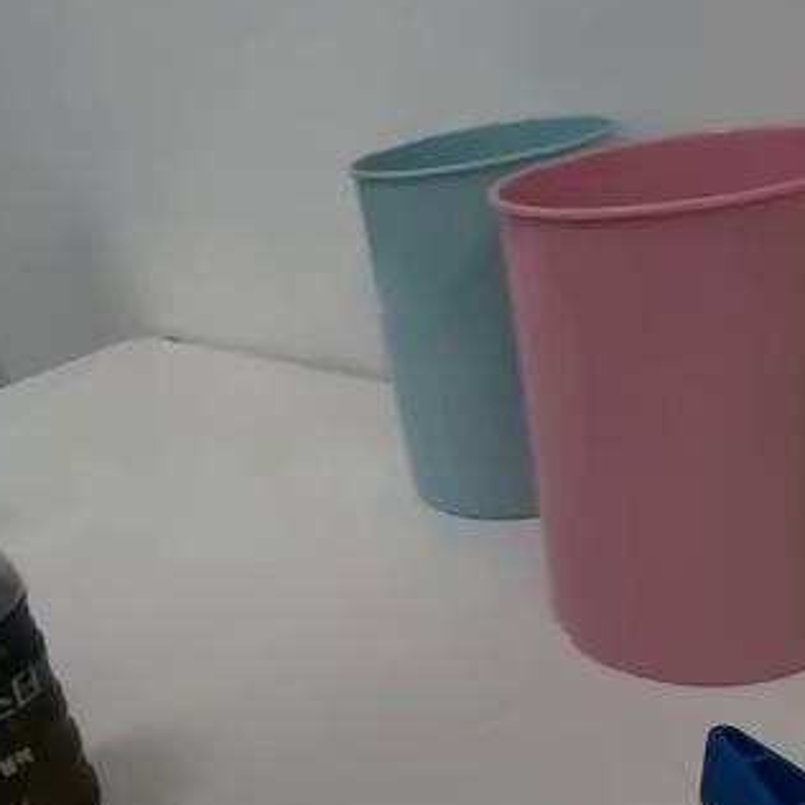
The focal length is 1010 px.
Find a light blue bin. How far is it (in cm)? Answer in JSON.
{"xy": [431, 230], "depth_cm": 56.8}
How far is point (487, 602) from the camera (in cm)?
56.0
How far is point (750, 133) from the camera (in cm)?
48.2
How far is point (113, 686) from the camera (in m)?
0.552
